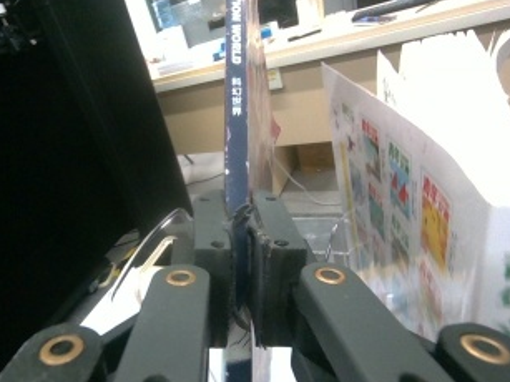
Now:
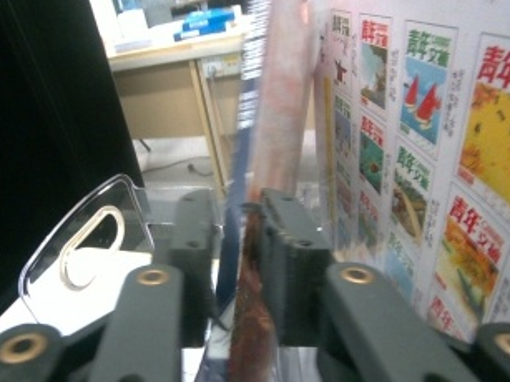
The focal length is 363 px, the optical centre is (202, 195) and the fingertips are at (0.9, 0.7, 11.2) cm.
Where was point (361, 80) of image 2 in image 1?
[365, 157]
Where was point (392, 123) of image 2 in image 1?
[386, 196]
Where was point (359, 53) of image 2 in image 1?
[362, 139]
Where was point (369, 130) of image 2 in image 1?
[373, 194]
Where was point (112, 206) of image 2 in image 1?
[173, 236]
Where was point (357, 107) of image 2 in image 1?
[364, 174]
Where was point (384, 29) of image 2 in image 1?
[375, 132]
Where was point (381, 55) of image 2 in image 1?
[375, 147]
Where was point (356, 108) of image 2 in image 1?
[363, 174]
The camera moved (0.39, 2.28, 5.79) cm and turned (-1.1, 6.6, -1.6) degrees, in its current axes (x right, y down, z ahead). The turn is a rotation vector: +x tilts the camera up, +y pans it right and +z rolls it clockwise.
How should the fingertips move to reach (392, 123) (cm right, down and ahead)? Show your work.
In image 1: (386, 196)
Lens distortion: small
Corrected for the turn = (386, 196) rotated by (1.1, -6.6, 1.6) degrees = (336, 193)
Disparity in y = 193 - 123 = 70 px
Pixels from centre = 193 - 195 = -2 px
Depth = (focal length * move down - pixels from centre * move ahead) / disparity = (363 * 2.28 - (-2) * 5.79) / 70 = (827.64 - (-11.58)) / 70 = 839.22 / 70 = 12.0 cm
Right of the camera = (x - centre x) * depth / focal length = (392 - 202) * 12.0 / 363 = 6.3 cm
Down from the camera = (y - centre y) * depth / focal length = (123 - 195) * 12.0 / 363 = -2.4 cm
From the fingertips = (right, down, depth) - fingertips = (6.3, -2.4, 12.0) - (0.9, 0.7, 11.2) = (5.4, -3.1, 0.8) cm
Would closing now pinch that exact spot? no
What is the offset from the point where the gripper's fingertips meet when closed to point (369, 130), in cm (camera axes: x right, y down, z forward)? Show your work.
In image 1: (373, 194)
Lens distortion: small
Corrected for the turn = (373, 194) rotated by (1.1, -6.6, 1.6) degrees = (324, 191)
Disparity in y = 191 - 130 = 61 px
Pixels from centre = 191 - 195 = -4 px
Depth = (focal length * move down - pixels from centre * move ahead) / disparity = (363 * 2.28 - (-4) * 5.79) / 61 = (827.64 - (-23.16)) / 61 = 850.8 / 61 = 13.9 cm
Right of the camera = (x - centre x) * depth / focal length = (369 - 202) * 13.9 / 363 = 6.4 cm
Down from the camera = (y - centre y) * depth / focal length = (130 - 195) * 13.9 / 363 = -2.5 cm
From the fingertips = (right, down, depth) - fingertips = (6.4, -2.5, 13.9) - (0.9, 0.7, 11.2) = (5.5, -3.2, 2.7) cm
Would closing now pinch that exact spot? no
